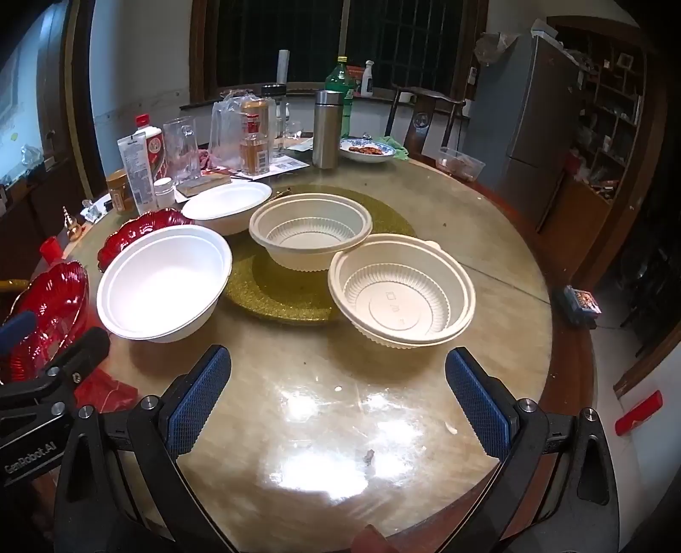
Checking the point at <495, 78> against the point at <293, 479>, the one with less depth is the point at <293, 479>.
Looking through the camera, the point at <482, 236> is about 0.5 metres away.
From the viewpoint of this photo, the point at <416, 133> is 1.3 metres away.
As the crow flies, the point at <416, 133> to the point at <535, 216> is 1.0 metres.
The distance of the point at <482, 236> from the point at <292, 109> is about 1.4 metres.
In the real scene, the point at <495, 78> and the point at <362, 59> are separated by 0.8 metres, point to point.
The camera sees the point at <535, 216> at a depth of 1.4 metres.
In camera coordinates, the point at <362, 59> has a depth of 1.2 metres.
